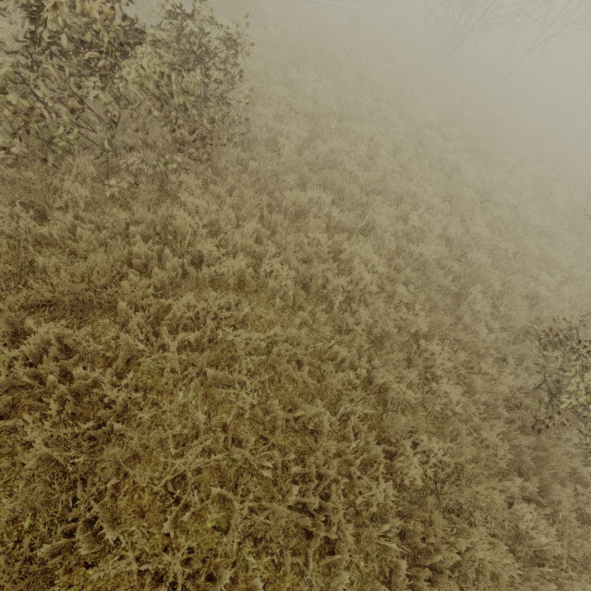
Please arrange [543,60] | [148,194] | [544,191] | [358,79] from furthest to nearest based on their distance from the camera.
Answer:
1. [543,60]
2. [358,79]
3. [544,191]
4. [148,194]

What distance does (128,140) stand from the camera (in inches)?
207

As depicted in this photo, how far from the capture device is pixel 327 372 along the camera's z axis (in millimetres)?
4211

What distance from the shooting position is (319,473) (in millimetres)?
3623

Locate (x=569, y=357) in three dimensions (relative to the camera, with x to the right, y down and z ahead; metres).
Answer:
(4.18, 0.95, 4.52)

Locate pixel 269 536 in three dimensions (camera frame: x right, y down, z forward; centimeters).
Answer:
(-28, 259, 317)

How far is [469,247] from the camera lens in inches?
271

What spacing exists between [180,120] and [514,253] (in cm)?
842

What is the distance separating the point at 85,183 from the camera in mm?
4789

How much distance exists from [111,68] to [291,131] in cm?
409

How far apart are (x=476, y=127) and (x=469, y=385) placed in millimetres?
10956

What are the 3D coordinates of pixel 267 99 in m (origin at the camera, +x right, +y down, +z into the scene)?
(-0.73, -5.08, 7.66)

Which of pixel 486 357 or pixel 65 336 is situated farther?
pixel 486 357

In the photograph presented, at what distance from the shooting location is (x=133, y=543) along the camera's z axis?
9.30 ft

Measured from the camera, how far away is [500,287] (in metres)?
6.02

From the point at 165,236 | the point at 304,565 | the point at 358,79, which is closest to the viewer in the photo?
the point at 304,565

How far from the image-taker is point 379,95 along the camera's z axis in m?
10.8

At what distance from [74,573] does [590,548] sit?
19.1 ft

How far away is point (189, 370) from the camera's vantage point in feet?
12.2

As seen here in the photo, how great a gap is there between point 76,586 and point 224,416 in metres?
1.82

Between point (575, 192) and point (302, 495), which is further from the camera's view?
point (575, 192)

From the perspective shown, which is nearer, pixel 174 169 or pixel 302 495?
pixel 302 495
